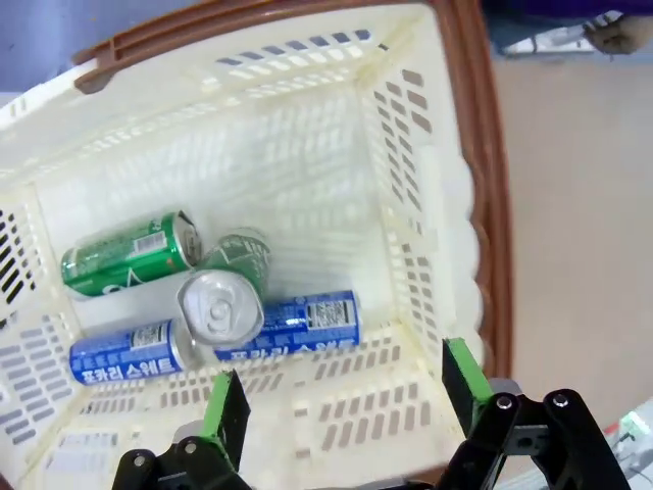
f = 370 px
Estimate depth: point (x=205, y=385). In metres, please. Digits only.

0.324

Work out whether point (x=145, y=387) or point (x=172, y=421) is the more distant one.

point (x=145, y=387)

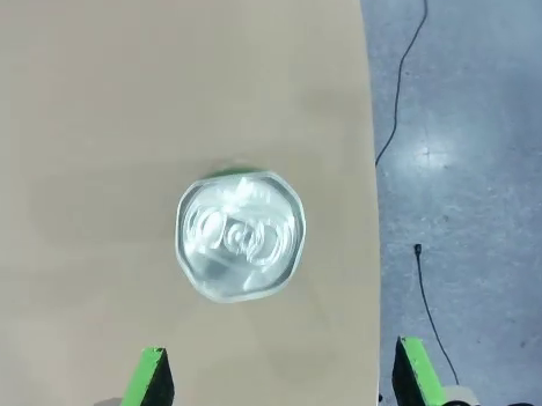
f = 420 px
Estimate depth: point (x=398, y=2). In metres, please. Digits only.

1.110

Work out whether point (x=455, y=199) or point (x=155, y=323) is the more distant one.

point (x=455, y=199)

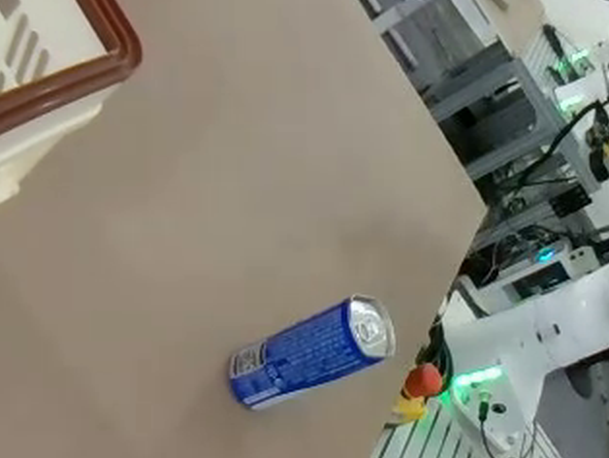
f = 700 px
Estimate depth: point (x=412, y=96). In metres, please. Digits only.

1.052

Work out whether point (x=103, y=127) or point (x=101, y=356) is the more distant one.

point (x=103, y=127)

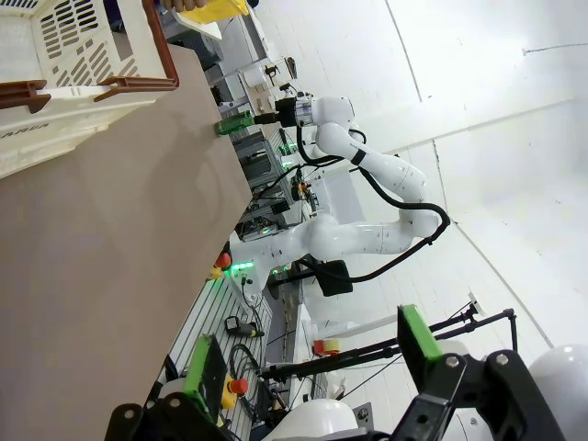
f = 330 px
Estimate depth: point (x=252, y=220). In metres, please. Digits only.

3.050

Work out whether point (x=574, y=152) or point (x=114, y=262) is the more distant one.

point (x=574, y=152)

